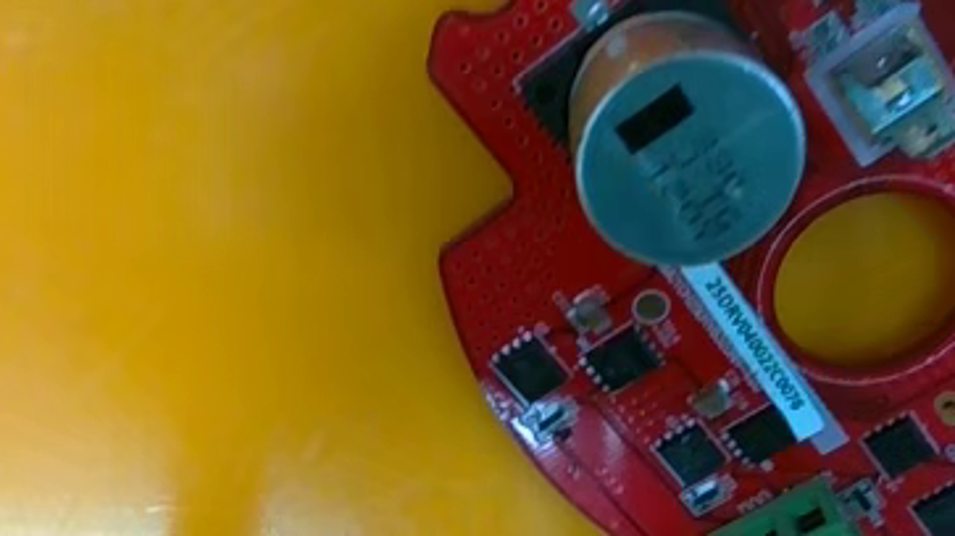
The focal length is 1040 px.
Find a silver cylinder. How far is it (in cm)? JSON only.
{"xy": [666, 137], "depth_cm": 7.2}
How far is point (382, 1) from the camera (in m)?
0.087
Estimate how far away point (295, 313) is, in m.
0.100
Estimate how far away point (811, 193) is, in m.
0.090
